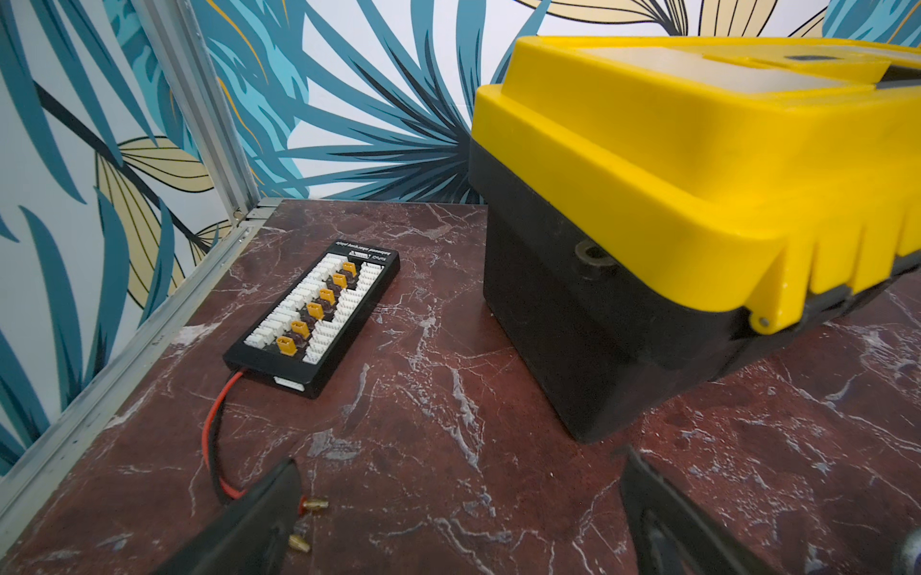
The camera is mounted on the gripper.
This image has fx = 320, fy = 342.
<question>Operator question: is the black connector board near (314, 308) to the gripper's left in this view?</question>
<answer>Yes</answer>
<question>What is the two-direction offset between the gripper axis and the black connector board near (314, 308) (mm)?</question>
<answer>Left: 110 millimetres and down: 37 millimetres</answer>
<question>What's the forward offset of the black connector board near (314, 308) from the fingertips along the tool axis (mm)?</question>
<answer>150 millimetres</answer>
